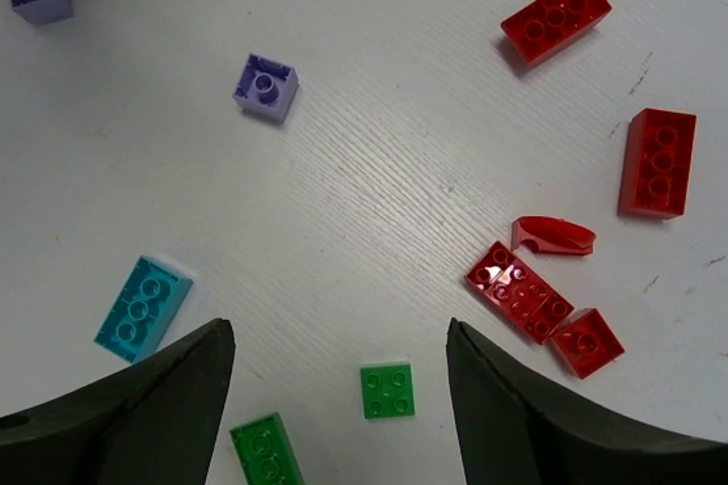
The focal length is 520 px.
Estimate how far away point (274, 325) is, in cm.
34.3
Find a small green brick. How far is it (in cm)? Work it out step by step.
Pixel: (387, 392)
Endpoints: (384, 363), (390, 417)
Apparent span = √((390 - 384)² + (417 - 363)²) = 54 px
Actual span ≈ 3.4 cm
Depth = focal length × actual span / apparent span = 520 × 3.4 / 54 = 32.7 cm
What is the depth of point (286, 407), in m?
0.340
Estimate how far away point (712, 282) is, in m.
0.329
